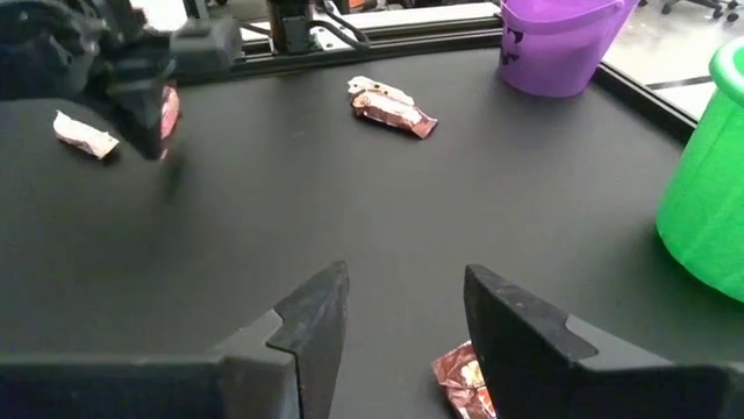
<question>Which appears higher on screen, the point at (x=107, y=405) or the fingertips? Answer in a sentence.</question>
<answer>The fingertips are higher in the photo.</answer>
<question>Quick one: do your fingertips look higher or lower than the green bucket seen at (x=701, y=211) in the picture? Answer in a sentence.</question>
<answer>The fingertips are lower in the picture.</answer>
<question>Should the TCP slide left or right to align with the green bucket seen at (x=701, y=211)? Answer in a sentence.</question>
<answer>I'd say right.</answer>
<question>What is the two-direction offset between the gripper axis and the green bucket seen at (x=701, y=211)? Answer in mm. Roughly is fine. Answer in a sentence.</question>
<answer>Move 207 millimetres right and 32 millimetres down.</answer>
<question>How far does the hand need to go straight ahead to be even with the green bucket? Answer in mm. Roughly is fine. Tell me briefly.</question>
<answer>138 millimetres ahead.</answer>
